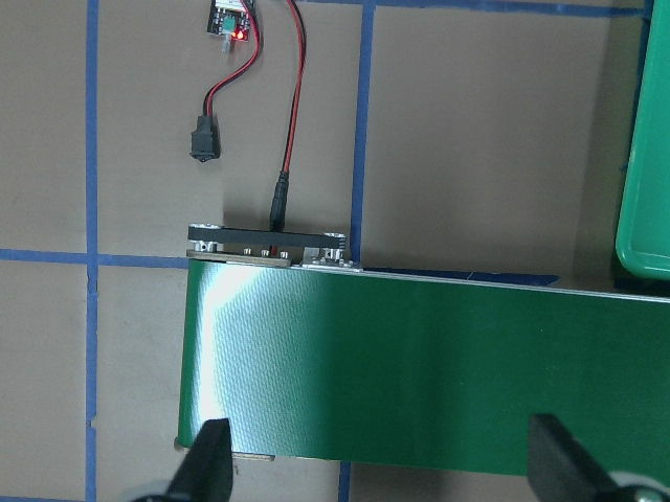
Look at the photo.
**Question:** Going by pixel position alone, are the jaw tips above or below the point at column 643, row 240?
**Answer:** below

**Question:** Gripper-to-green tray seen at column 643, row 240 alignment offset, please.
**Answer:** right 26 centimeters, up 4 centimeters

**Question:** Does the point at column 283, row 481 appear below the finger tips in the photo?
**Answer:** yes

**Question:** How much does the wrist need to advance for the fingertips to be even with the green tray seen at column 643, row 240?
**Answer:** roughly 28 centimeters

